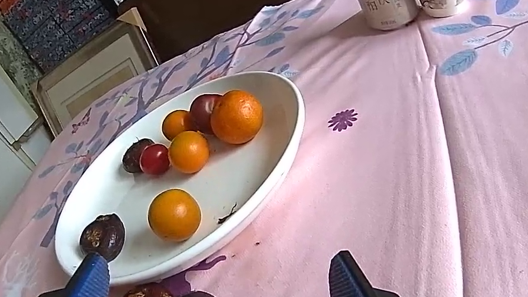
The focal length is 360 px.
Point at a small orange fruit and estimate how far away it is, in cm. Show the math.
Position in the image: (174, 217)
Opposite edges: (156, 197), (193, 234)
Size in the image = sqrt((193 - 156)**2 + (234 - 197)**2) = 52 px
Real size ~ 3.6 cm
Depth = focal length * real size / size in the image = 360 * 3.6 / 52 = 24.9 cm
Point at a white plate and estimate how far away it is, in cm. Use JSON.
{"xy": [239, 177], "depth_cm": 28.3}
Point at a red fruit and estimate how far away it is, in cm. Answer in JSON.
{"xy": [154, 161], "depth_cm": 34.5}
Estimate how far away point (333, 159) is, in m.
0.252
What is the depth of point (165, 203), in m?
0.247
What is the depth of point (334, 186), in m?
0.232
